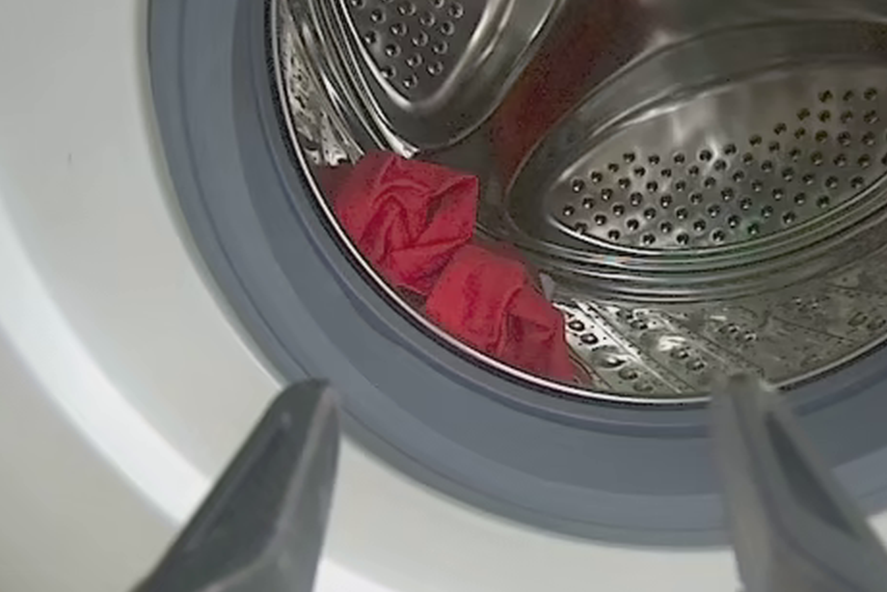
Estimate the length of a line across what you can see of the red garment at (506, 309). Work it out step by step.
Actual span ≈ 7.8 cm
Endpoints: (439, 275), (564, 338)
Span in pixels = √((564 - 439)² + (338 - 275)²) = 140 px
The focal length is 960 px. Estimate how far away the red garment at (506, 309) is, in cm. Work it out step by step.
Depth = focal length × actual span / span in pixels = 960 × 7.8 / 140 = 53.5 cm
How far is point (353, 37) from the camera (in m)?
0.70
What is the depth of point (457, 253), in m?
0.51
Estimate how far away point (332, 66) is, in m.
0.70
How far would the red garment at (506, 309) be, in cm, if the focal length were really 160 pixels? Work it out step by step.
Depth = focal length × actual span / span in pixels = 160 × 7.8 / 140 = 8.9 cm
